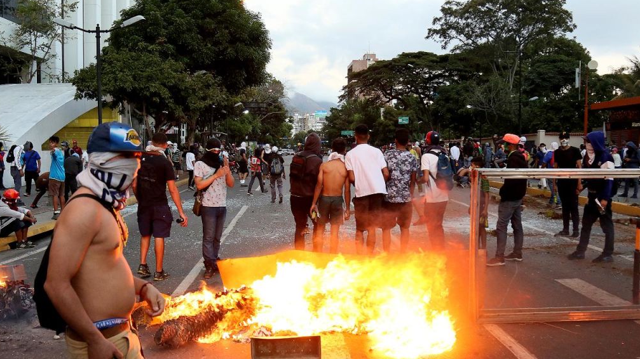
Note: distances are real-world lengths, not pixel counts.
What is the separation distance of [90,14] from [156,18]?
2477cm

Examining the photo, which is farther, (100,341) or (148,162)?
(148,162)

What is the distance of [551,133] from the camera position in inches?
1493

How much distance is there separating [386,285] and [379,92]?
58835 millimetres

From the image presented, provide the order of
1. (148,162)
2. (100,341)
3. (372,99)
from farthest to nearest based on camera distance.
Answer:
(372,99) → (148,162) → (100,341)

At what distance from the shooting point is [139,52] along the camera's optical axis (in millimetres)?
29030

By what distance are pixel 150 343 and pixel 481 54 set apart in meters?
50.2

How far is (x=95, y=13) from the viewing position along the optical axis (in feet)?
165

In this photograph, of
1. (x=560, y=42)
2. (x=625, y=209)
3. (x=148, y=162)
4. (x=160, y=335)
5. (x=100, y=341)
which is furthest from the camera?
(x=560, y=42)

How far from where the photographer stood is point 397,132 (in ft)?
24.8

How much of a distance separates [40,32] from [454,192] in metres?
33.5

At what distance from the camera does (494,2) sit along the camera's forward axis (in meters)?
47.7

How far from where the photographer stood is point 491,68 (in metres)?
51.5

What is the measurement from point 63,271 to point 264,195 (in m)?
16.9

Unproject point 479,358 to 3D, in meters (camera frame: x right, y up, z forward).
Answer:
(1.27, -1.42, 4.39)

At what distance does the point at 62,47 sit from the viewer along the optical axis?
43.9 metres

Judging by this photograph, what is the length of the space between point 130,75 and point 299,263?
79.6 feet

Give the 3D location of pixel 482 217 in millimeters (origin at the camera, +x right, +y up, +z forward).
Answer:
(1576, -374, 5396)

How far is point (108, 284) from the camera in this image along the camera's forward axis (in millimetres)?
2305

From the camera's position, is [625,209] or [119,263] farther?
[625,209]

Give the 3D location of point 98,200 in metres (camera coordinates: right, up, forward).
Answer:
(-0.90, -0.09, 2.28)

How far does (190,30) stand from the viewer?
30.2 m

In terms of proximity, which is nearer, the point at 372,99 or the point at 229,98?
the point at 229,98
